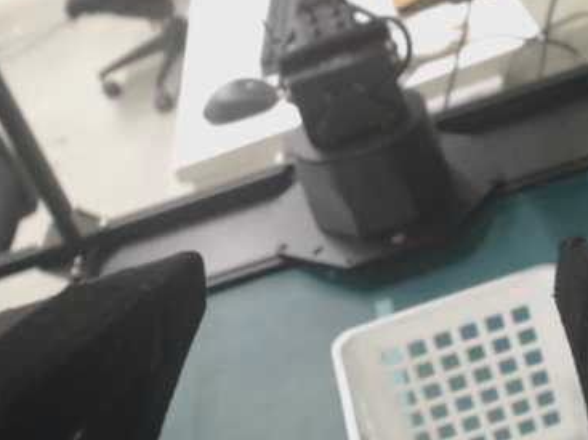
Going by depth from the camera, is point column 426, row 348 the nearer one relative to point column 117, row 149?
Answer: yes
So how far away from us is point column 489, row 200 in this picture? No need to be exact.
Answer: approximately 83 cm
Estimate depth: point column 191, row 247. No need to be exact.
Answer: approximately 93 cm
